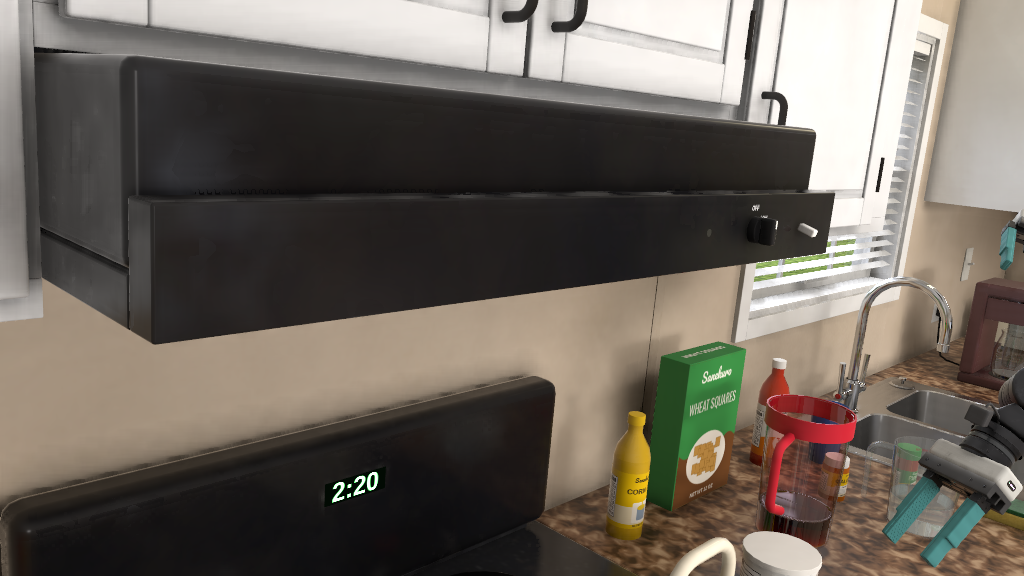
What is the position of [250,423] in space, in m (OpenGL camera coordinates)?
(-0.307, -0.159, -0.964)

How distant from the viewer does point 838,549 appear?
4.445ft

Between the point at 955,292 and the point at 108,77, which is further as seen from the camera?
the point at 955,292

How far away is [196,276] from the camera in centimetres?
40.8

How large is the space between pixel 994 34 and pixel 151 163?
248.1 centimetres

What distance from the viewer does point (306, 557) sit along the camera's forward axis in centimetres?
98.7

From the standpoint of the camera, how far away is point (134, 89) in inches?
15.70

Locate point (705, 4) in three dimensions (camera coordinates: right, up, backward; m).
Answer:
(0.211, 0.309, -0.894)

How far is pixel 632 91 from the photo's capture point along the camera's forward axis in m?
0.836

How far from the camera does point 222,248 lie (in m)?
0.415

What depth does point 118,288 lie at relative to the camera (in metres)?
0.424

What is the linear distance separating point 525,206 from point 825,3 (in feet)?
2.411

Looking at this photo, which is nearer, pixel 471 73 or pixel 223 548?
pixel 471 73

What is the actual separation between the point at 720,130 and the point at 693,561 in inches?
17.13

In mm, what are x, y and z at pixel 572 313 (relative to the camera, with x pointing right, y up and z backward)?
(100, -42, -1354)

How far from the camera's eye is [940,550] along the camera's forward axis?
3.430 feet

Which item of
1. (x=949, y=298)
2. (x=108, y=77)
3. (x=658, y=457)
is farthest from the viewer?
(x=949, y=298)

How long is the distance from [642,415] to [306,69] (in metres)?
0.879

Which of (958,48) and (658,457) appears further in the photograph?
(958,48)

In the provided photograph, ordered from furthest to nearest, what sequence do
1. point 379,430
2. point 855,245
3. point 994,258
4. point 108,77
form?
point 994,258, point 855,245, point 379,430, point 108,77

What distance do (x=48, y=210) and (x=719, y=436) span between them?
1.254 metres

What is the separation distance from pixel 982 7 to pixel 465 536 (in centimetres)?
209.8

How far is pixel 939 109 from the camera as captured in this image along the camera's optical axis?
237.9cm
